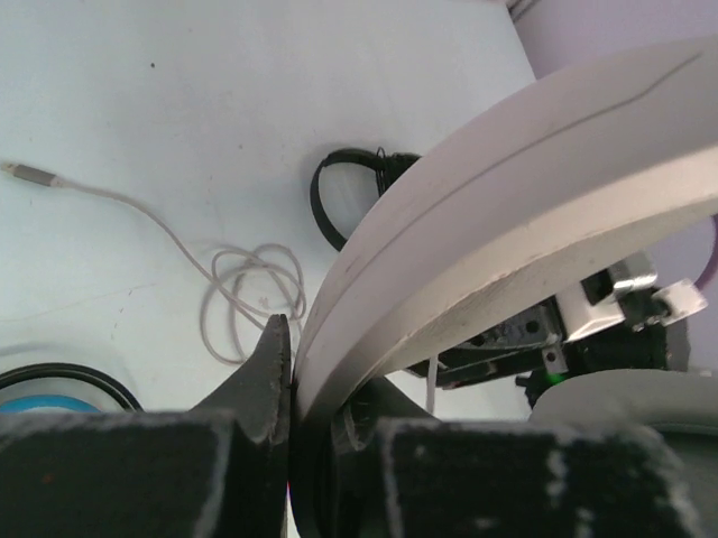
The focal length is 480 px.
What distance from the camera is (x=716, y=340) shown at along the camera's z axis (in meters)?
0.77

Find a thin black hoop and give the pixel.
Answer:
(327, 200)

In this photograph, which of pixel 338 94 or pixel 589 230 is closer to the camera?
pixel 589 230

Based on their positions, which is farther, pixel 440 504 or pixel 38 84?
pixel 38 84

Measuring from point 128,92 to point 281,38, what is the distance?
0.22 metres

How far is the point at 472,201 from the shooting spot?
0.07 metres

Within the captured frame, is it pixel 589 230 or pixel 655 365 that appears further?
pixel 655 365

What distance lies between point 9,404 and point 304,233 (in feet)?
1.10

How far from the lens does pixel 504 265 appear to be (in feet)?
0.22

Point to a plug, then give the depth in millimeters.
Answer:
(21,173), 434 millimeters

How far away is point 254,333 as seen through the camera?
0.51 metres

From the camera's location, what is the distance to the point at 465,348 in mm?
317

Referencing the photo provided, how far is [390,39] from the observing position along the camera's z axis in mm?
732

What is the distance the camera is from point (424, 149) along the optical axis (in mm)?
703

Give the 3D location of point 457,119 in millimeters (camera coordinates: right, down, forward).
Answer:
(149, -230, 753)

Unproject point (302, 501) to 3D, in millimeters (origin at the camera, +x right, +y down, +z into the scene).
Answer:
(-11, 45, 93)

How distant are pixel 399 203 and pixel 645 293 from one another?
244mm

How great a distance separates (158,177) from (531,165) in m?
0.50

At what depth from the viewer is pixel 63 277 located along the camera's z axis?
1.421 ft
